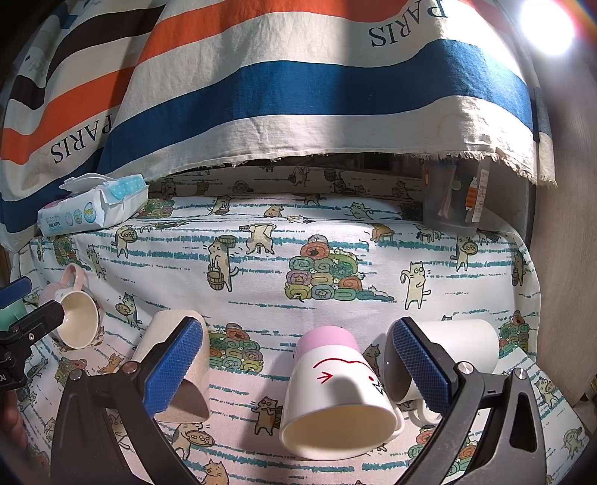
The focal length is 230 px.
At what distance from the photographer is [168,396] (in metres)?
0.064

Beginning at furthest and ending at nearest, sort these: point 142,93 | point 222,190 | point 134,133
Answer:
point 222,190 → point 134,133 → point 142,93

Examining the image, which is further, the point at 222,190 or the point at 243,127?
the point at 222,190

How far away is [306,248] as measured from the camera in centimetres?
21.0

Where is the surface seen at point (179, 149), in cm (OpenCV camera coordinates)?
(-16.0, -13.6, 25.5)

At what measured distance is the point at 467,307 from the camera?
0.219 m

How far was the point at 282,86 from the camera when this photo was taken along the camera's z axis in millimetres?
190

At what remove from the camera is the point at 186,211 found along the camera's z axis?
0.285 m

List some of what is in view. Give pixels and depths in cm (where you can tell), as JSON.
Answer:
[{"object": "plain white mug", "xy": [463, 347], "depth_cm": 15.5}, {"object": "clear container", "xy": [453, 197]}, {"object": "beige tumbler", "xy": [197, 376]}]

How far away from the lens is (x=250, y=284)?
0.710 ft

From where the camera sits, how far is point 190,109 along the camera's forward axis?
0.228m

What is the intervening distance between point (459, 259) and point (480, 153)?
0.127 metres

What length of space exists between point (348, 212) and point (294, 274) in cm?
12.0

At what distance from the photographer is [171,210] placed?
29.2cm

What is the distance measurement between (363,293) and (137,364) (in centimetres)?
20.0

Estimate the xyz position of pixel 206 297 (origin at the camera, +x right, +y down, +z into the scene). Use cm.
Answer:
(-9.6, 4.8, 22.0)

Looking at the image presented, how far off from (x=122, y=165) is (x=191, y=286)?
23.2 cm

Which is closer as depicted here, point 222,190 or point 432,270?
point 432,270
